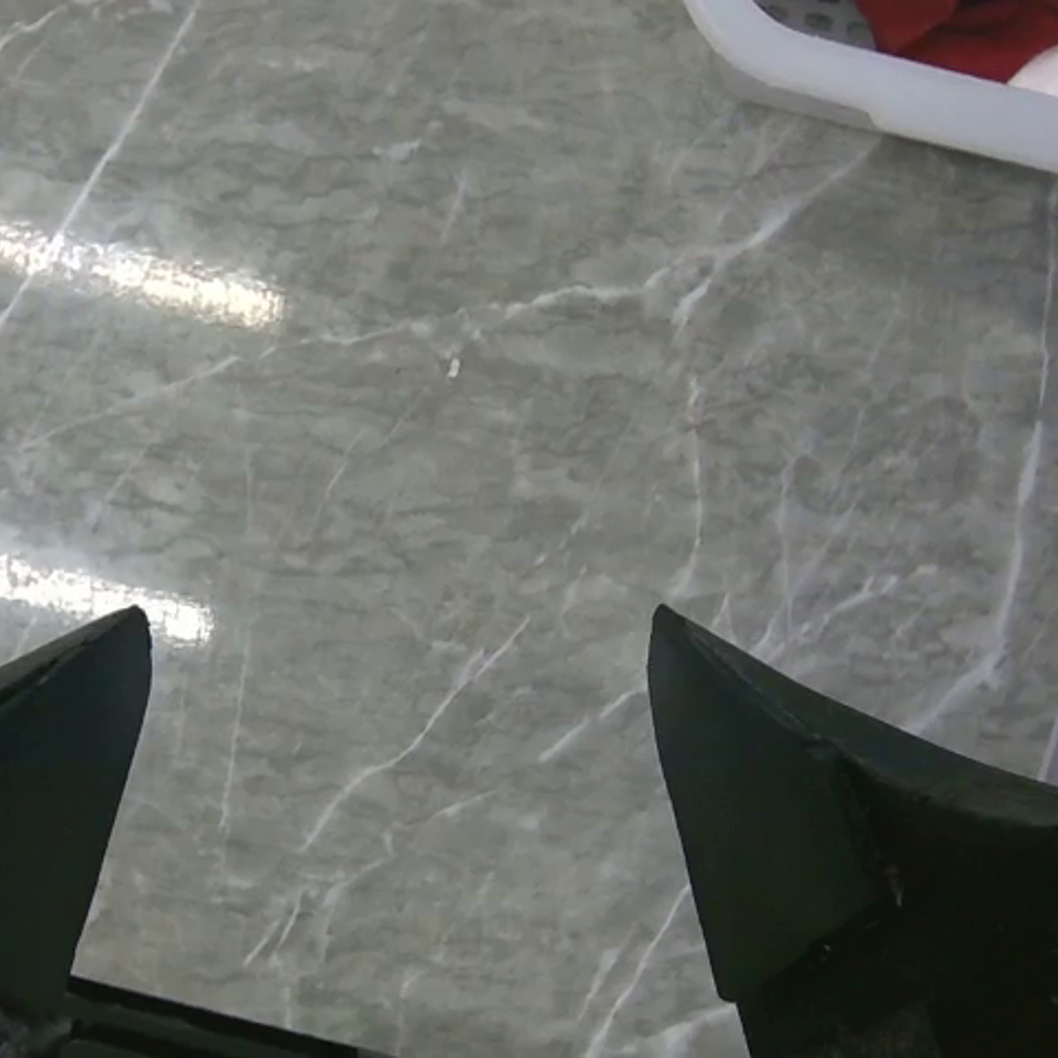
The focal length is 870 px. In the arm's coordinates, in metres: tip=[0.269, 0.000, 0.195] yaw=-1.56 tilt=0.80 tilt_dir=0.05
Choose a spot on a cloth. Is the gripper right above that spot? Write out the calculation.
Cloth: pixel (984, 38)
Where the gripper would land: (439, 535)
Error right in the image: about 0.187 m
Error up in the image: about 0.172 m
Image right, in the arm's axes = (cos(yaw), sin(yaw)) = (cos(-1.56), sin(-1.56)) = (0.011, -1.000)
Image up, in the arm's axes = (-sin(yaw), cos(yaw)) = (1.000, 0.011)
Move = error right * image right + error up * image up = 0.187 * (0.011, -1.000) + 0.172 * (1.000, 0.011) = (0.174, -0.185) m
Target = tip + move = (0.269, 0.000) + (0.174, -0.185) = (0.443, -0.185) m
Length of the move = sqrt(0.174^2 + (-0.185)^2) = 0.254 m
Lined up (within 0.02 m)? 0.254 >= 0.02, so no
